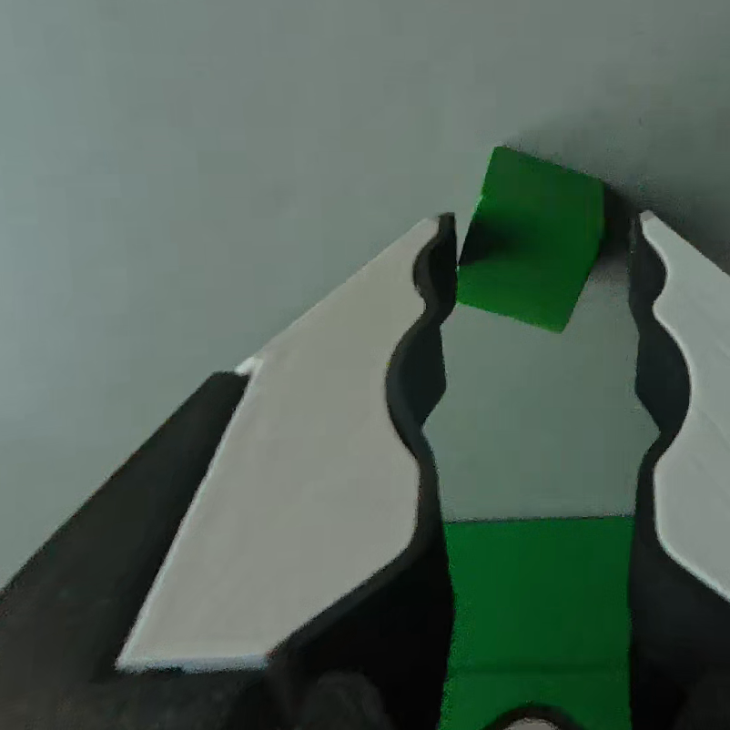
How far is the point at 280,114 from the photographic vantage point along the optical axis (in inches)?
6.30

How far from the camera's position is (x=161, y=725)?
0.219 ft

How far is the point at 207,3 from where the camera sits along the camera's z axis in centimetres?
15.0

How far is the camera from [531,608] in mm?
187

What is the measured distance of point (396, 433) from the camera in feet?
0.288

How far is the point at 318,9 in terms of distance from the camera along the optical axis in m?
0.144

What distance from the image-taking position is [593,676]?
6.54 inches

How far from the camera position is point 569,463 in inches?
7.89

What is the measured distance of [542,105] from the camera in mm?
142
